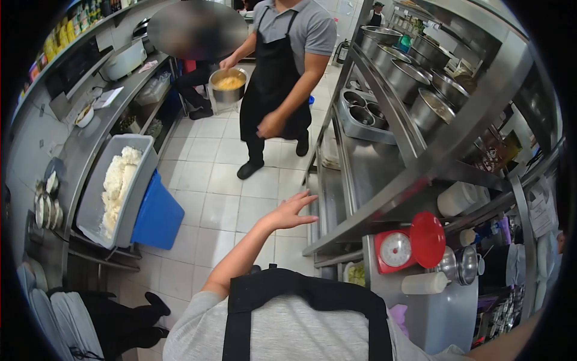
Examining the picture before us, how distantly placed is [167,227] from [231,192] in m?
0.588

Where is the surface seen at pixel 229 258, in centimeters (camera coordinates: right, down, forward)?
(-12.5, 14.8, 35.6)

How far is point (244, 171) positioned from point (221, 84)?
77.7 cm

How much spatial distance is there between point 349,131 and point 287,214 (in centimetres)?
48.9

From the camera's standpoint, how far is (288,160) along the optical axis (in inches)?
63.65

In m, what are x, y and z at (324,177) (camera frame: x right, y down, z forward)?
(0.194, -0.057, 0.996)

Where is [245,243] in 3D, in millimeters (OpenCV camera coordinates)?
(-90, 115, 366)

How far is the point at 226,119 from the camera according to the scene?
178.8 centimetres

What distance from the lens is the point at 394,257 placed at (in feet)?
1.562

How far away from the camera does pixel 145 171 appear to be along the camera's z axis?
0.706 m

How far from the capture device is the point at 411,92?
35.4cm

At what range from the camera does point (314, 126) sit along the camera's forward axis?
1.795 m

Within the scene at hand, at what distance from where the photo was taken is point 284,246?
132.1 centimetres

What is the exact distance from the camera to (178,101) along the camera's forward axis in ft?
4.872

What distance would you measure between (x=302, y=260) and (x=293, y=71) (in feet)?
3.989

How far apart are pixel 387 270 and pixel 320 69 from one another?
79.7 centimetres

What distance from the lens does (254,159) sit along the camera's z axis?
144.1 cm
